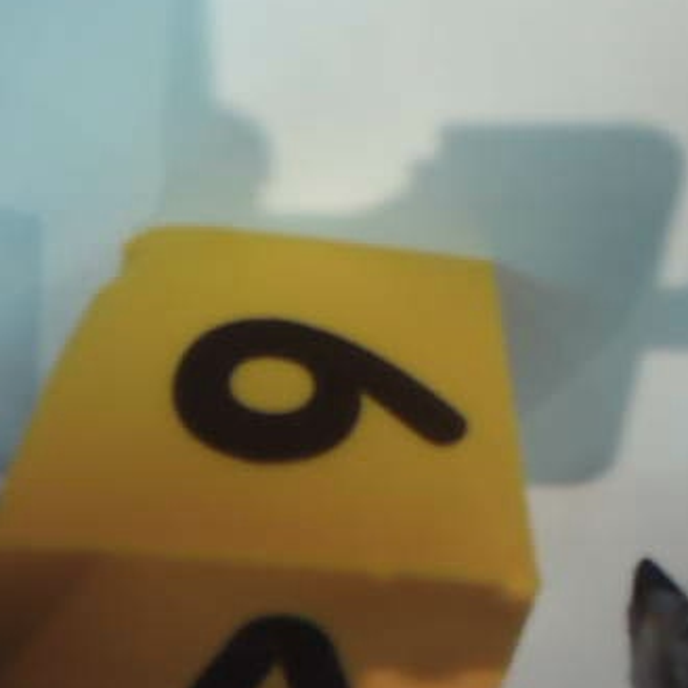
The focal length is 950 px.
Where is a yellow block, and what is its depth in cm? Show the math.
Position in the image: (267, 443)
Edges: (11, 470), (519, 470)
Span in the image = 519 - 11 = 508 px
Real span ≈ 4.7 cm
Depth = focal length · real span / span in the image = 950 · 4.7 / 508 = 8.8 cm
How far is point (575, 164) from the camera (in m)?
0.121
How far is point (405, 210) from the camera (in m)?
0.125
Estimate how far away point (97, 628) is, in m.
0.087
